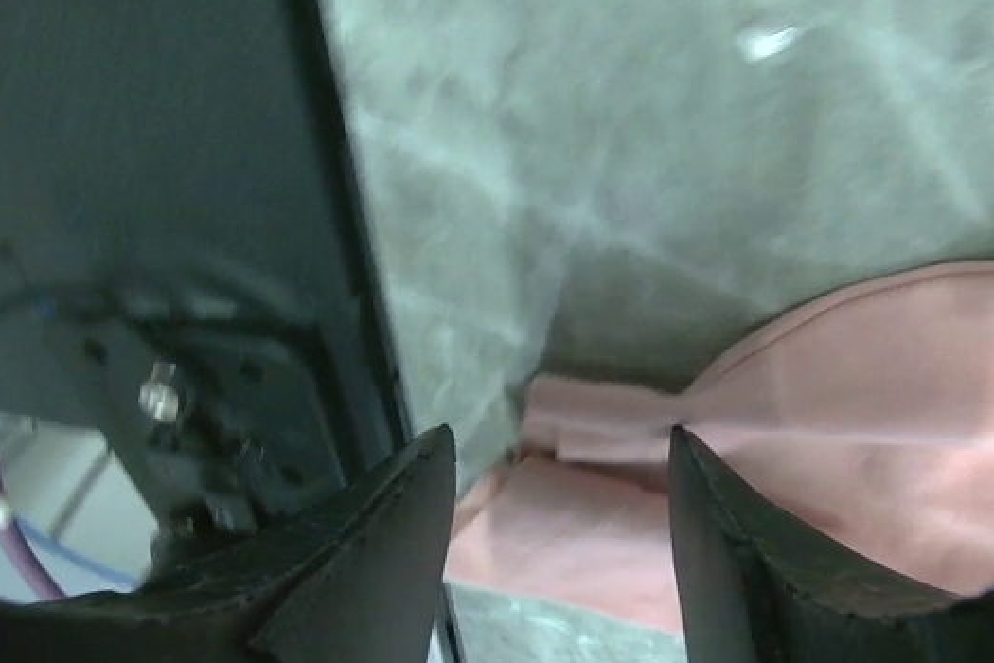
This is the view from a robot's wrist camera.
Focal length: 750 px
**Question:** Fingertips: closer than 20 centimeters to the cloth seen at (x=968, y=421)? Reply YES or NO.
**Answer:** YES

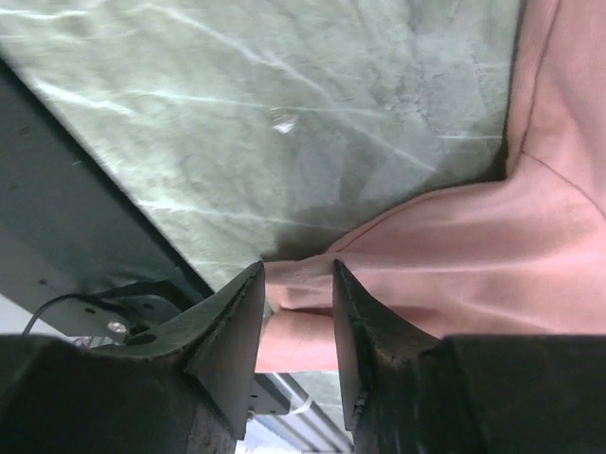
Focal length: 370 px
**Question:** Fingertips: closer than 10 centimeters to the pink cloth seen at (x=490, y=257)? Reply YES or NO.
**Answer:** YES

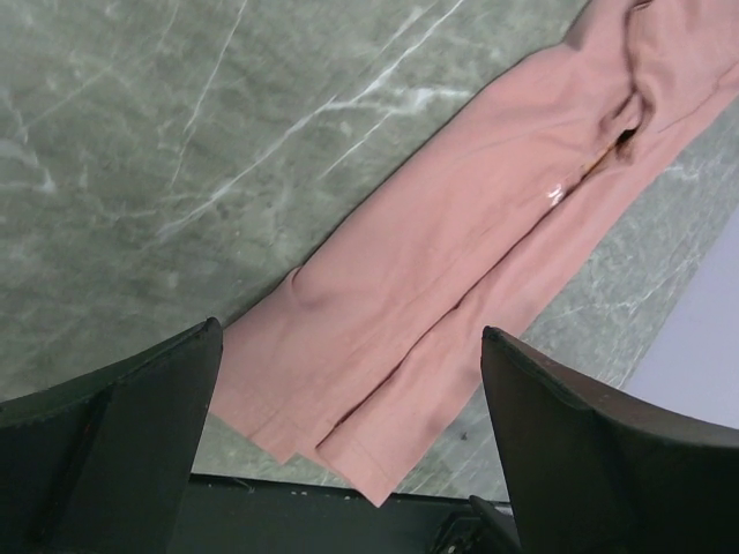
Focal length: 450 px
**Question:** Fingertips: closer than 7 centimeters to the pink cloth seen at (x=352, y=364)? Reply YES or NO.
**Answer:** NO

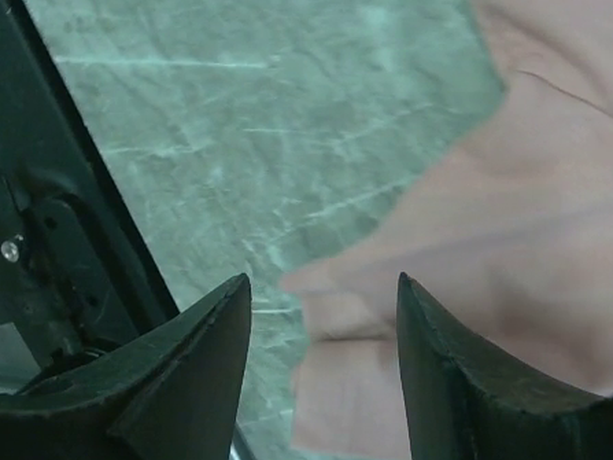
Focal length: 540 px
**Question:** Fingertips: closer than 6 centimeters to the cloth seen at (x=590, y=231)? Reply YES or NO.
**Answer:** NO

